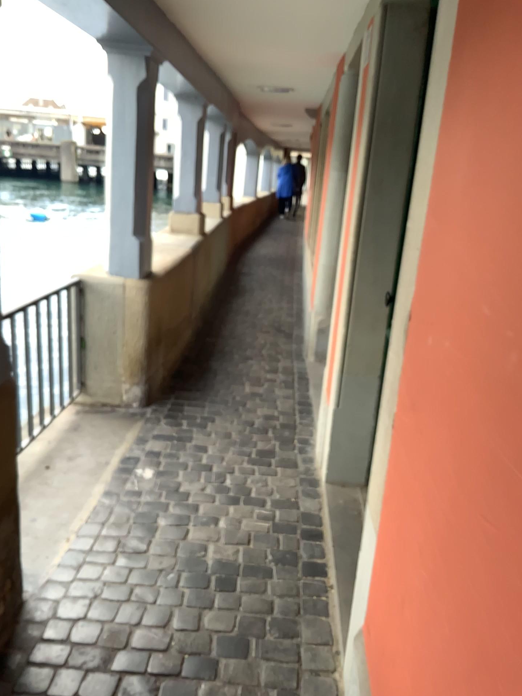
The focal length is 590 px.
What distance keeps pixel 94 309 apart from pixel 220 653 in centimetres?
202

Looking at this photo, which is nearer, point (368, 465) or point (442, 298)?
point (442, 298)

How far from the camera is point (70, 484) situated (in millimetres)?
2559

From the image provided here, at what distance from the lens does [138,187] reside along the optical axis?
3061 mm

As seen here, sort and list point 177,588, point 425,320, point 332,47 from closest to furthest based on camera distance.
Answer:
1. point 425,320
2. point 177,588
3. point 332,47

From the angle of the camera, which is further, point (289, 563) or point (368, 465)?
point (368, 465)

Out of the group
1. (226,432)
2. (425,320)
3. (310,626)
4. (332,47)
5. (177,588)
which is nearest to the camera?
(425,320)

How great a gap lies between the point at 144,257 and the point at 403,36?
1.72m

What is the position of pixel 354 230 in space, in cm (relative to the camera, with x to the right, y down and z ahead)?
(37, -46, 231)

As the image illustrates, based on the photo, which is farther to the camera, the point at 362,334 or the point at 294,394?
the point at 294,394

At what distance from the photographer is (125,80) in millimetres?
2879

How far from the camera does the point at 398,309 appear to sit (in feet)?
4.48

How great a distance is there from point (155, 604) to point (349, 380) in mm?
1136

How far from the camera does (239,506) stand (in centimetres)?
246

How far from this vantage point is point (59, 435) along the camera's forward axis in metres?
2.99

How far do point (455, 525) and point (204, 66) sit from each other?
433cm

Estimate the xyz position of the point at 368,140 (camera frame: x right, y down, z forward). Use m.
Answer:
(0.42, -0.81, 2.27)

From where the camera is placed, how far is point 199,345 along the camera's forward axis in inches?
181

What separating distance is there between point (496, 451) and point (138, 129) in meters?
2.74

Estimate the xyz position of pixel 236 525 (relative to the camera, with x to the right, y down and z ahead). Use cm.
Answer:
(-9, 70, 233)

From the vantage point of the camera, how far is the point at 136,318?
3.22 m

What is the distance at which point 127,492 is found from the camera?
252 cm

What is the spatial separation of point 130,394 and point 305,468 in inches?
45.1
